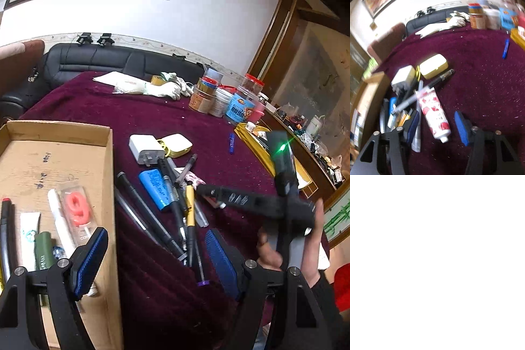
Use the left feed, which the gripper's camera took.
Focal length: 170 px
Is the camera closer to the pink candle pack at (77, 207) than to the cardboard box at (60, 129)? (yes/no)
yes
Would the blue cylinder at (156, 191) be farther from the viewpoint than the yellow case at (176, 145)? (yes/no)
no
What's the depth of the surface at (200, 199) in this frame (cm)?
approx. 27.2cm
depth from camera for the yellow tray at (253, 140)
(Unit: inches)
approx. 20.5in
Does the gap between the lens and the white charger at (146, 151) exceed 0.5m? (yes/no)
no
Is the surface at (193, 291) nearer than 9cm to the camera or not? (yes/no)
no
